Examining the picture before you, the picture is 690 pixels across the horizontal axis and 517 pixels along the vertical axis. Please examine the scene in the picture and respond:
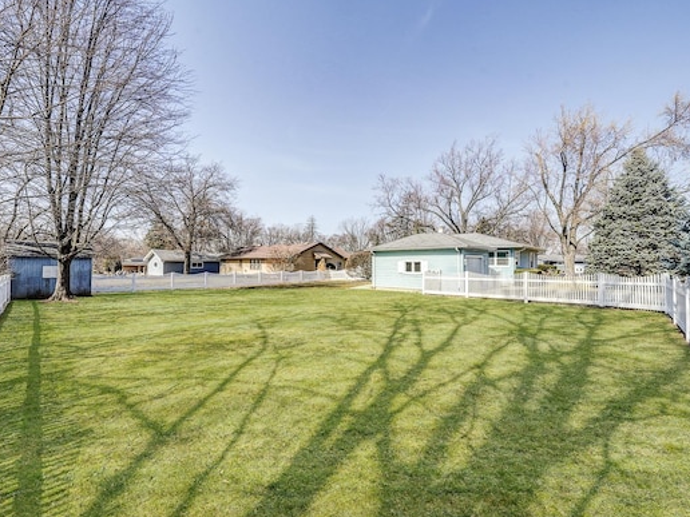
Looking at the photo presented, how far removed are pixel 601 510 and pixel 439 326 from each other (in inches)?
270

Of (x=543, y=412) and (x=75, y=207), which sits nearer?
(x=543, y=412)

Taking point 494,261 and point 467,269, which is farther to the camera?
point 494,261

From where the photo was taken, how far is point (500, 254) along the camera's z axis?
2615cm

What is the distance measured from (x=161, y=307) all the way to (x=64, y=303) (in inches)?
181

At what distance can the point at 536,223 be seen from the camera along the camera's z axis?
48.8 meters

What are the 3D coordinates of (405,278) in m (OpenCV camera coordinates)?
(3.37, 1.13, 22.09)

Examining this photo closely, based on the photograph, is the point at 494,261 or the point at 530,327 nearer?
the point at 530,327

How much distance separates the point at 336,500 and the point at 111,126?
52.6ft

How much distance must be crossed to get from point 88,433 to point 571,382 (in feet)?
18.0

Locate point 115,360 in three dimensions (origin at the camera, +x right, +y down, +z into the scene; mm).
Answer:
(-3630, 1609, 6134)

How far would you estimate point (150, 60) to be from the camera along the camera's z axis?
43.0ft

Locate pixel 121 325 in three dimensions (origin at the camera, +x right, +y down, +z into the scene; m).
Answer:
(-5.56, 1.66, 9.63)

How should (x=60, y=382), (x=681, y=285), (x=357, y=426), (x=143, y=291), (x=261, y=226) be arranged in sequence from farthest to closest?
(x=261, y=226), (x=143, y=291), (x=681, y=285), (x=60, y=382), (x=357, y=426)

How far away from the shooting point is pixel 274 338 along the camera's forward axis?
7.86m

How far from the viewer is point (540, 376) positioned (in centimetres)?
541

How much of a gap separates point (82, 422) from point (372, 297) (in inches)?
558

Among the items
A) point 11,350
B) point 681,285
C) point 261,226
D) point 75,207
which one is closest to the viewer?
point 11,350

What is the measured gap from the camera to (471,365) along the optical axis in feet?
19.3

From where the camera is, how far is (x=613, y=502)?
258 cm

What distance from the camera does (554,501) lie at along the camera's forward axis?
102 inches

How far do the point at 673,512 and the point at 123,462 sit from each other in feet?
12.4

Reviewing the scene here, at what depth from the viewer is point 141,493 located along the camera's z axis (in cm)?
258
